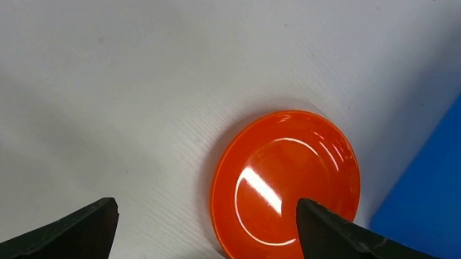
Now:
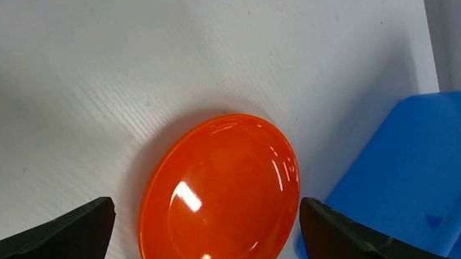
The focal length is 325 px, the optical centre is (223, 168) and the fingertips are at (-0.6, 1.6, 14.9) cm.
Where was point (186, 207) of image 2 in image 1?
[251, 192]
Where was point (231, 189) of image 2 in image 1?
[290, 176]
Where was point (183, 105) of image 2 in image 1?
[238, 110]
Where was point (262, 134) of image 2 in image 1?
[312, 126]
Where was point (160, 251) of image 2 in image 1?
[232, 231]
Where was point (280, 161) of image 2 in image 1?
[334, 148]
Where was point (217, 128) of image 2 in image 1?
[269, 124]
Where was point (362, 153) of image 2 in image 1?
[433, 132]
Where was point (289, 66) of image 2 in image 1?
[333, 62]
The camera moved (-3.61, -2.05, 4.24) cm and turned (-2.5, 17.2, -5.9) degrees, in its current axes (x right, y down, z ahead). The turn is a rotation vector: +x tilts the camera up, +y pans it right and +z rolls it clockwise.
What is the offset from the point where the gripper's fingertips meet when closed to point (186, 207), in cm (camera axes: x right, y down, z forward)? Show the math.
Match in image 1: (251, 192)
Lens distortion: small
Without the rotation = (251, 192) rotated by (2.5, -17.2, 5.9) degrees = (151, 176)
Parallax in x = 151 − 186 = -35 px
Pixels from centre = 151 − 223 = -72 px
Depth = (focal length × move right − pixels from centre × move ahead) / parallax = (325 × (-3.61) − (-72) × 4.24) / (-35) = (-1173.25 − (-305.28)) / (-35) = -867.97 / (-35) = 24.8 cm
Right of the camera = (x − centre x) × depth / focal length = (186 − 223) × 24.8 / 325 = -2.8 cm
Down from the camera = (y − centre y) × depth / focal length = (207 − 168) × 24.8 / 325 = 3.0 cm
Offset = (right, down, depth) − fingertips = (-2.8, 3.0, 24.8) − (-0.6, 1.6, 14.9) = (-2.2, 1.4, 9.9) cm
Between the fingers? no
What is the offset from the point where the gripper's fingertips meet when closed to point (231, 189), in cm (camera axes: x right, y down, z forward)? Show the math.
Match in image 1: (290, 176)
Lens distortion: small
Without the rotation = (290, 176) rotated by (2.5, -17.2, 5.9) degrees = (191, 163)
Parallax in x = 191 − 231 = -40 px
Pixels from centre = 191 − 223 = -32 px
Depth = (focal length × move right − pixels from centre × move ahead) / parallax = (325 × (-3.61) − (-32) × 4.24) / (-40) = (-1173.25 − (-135.68)) / (-40) = -1037.57 / (-40) = 25.9 cm
Right of the camera = (x − centre x) × depth / focal length = (231 − 223) × 25.9 / 325 = 0.6 cm
Down from the camera = (y − centre y) × depth / focal length = (189 − 168) × 25.9 / 325 = 1.7 cm
Offset = (right, down, depth) − fingertips = (0.6, 1.7, 25.9) − (-0.6, 1.6, 14.9) = (1.2, 0.1, 11.0) cm
Between the fingers? no
